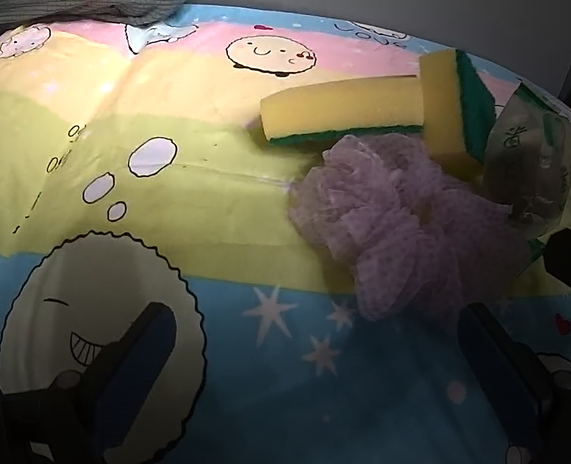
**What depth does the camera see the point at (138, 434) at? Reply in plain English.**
From the viewpoint of this photo, the point at (138, 434) is 11.3 cm away.

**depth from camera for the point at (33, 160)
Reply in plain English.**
The distance between the lens and the point at (33, 160) is 19.4 cm.

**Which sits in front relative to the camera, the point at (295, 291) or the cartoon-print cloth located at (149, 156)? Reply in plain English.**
Between the point at (295, 291) and the cartoon-print cloth located at (149, 156), the lens is nearest to the point at (295, 291).

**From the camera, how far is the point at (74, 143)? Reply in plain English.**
The camera sees the point at (74, 143) at a depth of 21.5 cm.

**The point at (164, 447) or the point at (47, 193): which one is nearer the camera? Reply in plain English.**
Between the point at (164, 447) and the point at (47, 193), the one closer to the camera is the point at (164, 447).

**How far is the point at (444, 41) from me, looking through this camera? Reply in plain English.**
The point at (444, 41) sits 46.1 cm from the camera.

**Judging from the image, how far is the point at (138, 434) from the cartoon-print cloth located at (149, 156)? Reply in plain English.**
The distance of the point at (138, 434) from the cartoon-print cloth located at (149, 156) is about 15.8 cm.

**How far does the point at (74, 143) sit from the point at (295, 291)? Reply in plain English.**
The vector from the point at (295, 291) to the point at (74, 143) has a length of 19.0 cm.

